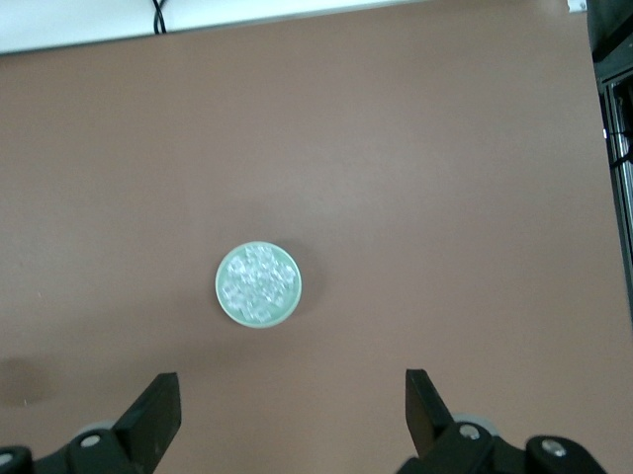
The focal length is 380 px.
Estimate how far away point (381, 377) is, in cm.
67.8
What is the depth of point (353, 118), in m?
0.662
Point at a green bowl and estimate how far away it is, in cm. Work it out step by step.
Position in the image: (258, 276)
Edges: (216, 284), (301, 284)
Span in the image = 301 - 216 = 85 px
Physical span ≈ 13.5 cm
Depth = focal length * physical span / span in the image = 380 * 13.5 / 85 = 60.4 cm
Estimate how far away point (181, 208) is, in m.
0.642
